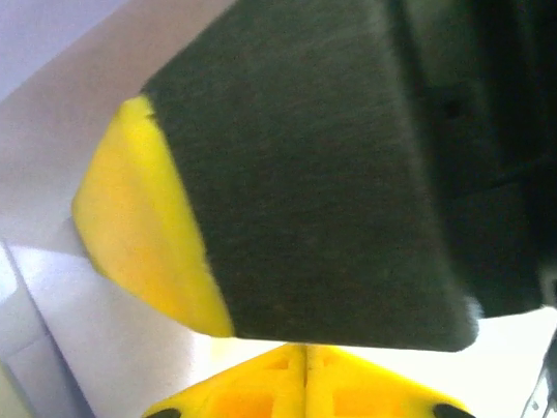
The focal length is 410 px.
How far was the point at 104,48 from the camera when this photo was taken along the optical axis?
8.6 cm

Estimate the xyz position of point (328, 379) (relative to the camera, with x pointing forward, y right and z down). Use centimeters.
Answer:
(7.2, 0.9, 3.1)

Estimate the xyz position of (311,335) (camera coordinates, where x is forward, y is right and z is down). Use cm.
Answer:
(5.4, 0.4, 1.7)

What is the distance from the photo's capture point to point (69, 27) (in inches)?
3.23

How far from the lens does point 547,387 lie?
257 mm

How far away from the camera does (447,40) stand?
4.8 cm

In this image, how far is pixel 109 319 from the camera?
0.088m

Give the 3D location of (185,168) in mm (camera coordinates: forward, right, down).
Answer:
(52, -12, -5)

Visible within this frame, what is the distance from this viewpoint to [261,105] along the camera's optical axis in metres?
0.048

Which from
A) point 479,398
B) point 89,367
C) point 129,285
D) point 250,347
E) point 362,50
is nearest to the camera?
point 362,50

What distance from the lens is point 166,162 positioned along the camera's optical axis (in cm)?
5.3

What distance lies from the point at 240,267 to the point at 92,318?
49 millimetres

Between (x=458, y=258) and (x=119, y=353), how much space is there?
74mm

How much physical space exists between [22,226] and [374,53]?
0.071 m

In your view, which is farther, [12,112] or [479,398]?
[479,398]

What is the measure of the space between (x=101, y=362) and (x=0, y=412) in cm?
1.8

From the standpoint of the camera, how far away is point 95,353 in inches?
3.40

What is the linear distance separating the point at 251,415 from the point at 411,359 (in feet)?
0.346

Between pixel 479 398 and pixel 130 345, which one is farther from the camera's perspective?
pixel 479 398

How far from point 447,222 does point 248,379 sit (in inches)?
1.82

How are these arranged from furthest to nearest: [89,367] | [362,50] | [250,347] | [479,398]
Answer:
[479,398] > [250,347] > [89,367] > [362,50]

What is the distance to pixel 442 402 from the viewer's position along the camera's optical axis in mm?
63

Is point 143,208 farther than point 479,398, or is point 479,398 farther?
point 479,398
